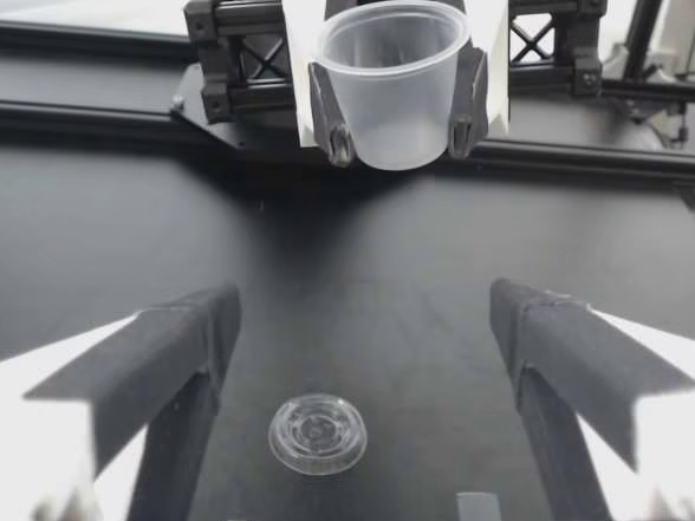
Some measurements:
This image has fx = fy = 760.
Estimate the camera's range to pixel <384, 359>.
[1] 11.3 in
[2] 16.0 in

2

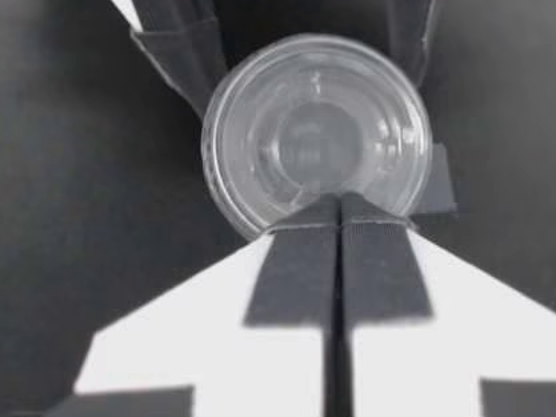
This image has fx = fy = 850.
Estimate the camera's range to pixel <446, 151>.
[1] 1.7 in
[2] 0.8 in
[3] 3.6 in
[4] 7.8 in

4

